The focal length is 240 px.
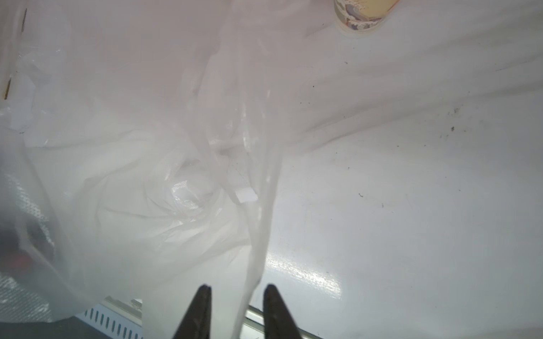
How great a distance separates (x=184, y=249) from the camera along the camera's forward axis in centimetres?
31.0

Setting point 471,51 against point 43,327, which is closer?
point 471,51

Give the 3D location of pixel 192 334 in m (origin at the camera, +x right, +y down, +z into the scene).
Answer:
(-0.023, 0.045, 0.067)

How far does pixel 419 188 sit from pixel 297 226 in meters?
0.140

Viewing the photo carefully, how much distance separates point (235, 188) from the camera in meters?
0.320

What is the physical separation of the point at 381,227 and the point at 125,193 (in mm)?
340

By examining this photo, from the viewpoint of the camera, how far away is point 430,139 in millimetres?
294

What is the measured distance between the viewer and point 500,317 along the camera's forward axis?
289 mm

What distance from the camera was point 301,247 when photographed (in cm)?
31.1

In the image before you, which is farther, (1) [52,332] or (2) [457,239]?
(1) [52,332]

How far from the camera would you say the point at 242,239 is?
0.313 metres

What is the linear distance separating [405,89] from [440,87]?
3.4 cm

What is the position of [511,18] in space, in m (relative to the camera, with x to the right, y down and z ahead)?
(0.242, -0.145, 0.284)

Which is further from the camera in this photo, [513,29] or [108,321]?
[108,321]

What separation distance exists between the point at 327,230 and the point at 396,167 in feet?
0.335

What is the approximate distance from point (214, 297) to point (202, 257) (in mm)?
49

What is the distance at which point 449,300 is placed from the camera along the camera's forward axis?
0.963ft

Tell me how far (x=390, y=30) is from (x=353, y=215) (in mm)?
205

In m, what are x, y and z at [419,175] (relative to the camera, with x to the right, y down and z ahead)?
(0.161, 0.005, 0.295)

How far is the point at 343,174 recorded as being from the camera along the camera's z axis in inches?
11.98

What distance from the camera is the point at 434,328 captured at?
295 mm
